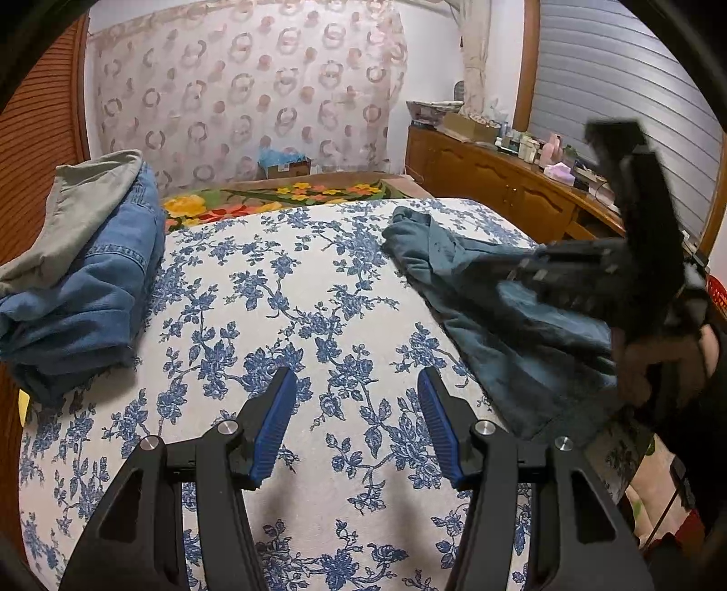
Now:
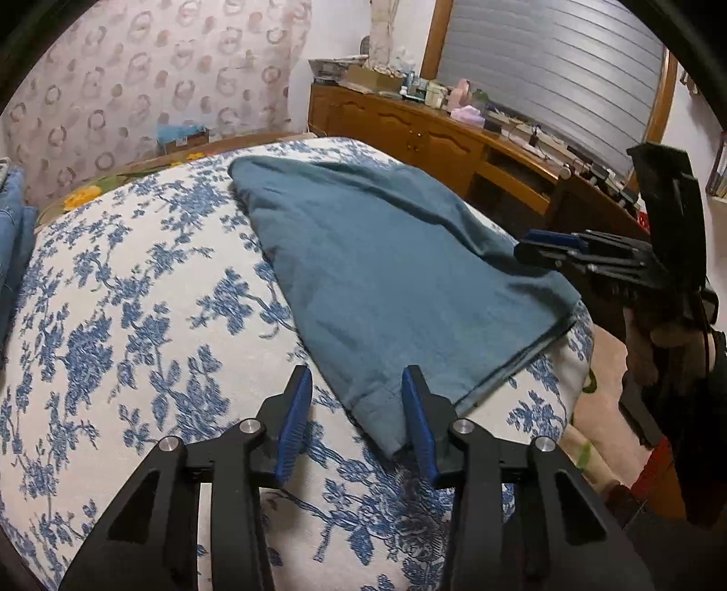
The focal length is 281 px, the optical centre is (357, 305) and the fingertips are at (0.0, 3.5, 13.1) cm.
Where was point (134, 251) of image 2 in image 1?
[306, 285]
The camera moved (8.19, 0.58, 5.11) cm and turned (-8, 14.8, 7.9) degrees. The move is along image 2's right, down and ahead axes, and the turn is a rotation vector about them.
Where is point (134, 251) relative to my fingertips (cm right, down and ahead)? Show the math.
In image 1: (306, 285)
Lens distortion: too large to triangulate
Depth: about 18.3 cm
Right of the camera: about -19.3 cm
Down from the camera: about -4.7 cm
From the fingertips = (right, down, depth) - fingertips = (-19.3, -4.7, 18.3) - (0.0, 3.5, 13.1) = (-19.3, -8.2, 5.2) cm
Would closing now pinch that exact spot? no
